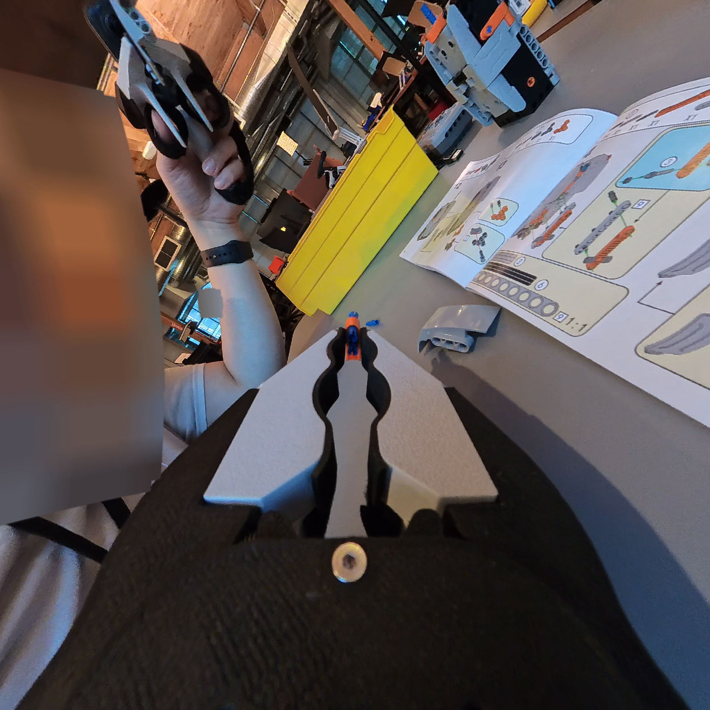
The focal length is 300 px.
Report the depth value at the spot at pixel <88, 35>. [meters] Roughly 1.94m
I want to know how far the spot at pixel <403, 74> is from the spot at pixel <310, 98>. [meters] Roughly 2.78m
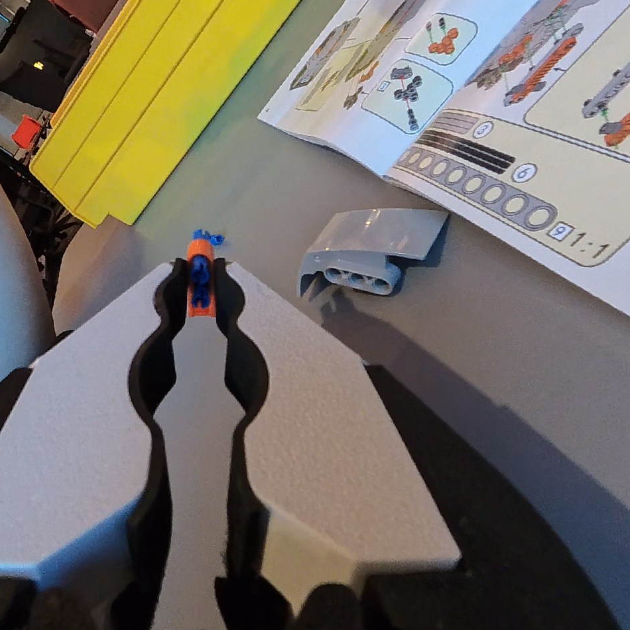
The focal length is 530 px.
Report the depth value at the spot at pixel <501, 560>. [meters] Roughly 0.07m
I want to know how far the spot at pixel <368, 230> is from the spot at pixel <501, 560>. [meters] Roughly 0.13m
